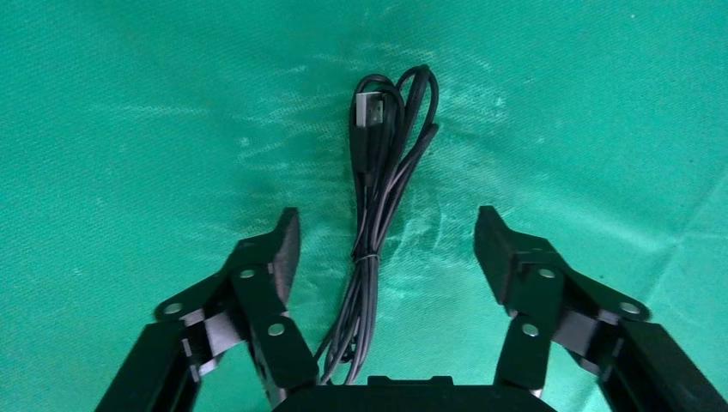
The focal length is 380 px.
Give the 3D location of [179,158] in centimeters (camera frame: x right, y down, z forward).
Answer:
(-8.3, -2.3, 16.7)

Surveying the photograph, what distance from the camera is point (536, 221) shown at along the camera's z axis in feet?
0.706

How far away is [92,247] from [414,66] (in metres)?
0.171

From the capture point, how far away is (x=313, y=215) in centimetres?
18.7

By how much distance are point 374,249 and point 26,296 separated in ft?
0.534

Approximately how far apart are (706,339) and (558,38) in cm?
25.7

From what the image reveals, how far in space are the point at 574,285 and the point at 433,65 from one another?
0.117 m

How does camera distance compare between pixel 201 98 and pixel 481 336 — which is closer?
pixel 201 98

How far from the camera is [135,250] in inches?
6.86

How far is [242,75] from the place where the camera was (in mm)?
162

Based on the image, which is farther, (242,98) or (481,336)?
(481,336)

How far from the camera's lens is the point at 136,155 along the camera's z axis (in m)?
0.163

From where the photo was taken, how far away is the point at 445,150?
191 millimetres

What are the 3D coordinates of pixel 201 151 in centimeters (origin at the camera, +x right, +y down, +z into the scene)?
(-7.4, -2.6, 16.8)

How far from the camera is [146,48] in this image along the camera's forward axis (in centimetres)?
15.2

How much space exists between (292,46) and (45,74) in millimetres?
98

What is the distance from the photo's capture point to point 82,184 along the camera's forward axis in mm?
162

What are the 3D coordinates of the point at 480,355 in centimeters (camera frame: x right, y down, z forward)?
(7.2, 9.3, 23.7)

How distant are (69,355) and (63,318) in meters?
0.021

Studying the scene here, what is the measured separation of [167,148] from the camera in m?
0.164

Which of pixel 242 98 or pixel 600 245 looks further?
pixel 600 245
